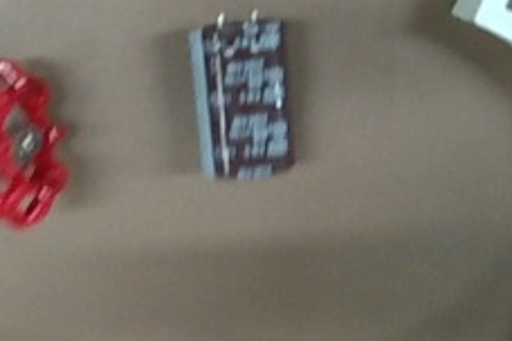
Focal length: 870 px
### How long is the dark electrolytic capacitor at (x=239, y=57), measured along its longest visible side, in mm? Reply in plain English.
The true length of the dark electrolytic capacitor at (x=239, y=57), not its pixel size, is 48 mm.

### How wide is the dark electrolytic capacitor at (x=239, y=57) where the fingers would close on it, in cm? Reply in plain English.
The real-world width of the dark electrolytic capacitor at (x=239, y=57) is close to 2.7 cm.

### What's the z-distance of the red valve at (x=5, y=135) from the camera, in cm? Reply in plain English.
The camera is separated from the red valve at (x=5, y=135) by 25.2 cm.

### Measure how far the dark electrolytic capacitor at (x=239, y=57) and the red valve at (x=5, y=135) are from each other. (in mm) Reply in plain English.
distance from the dark electrolytic capacitor at (x=239, y=57) to the red valve at (x=5, y=135) is roughly 72 mm

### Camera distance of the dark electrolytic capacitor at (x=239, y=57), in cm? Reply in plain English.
In this image, the depth of the dark electrolytic capacitor at (x=239, y=57) is roughly 25.7 cm.

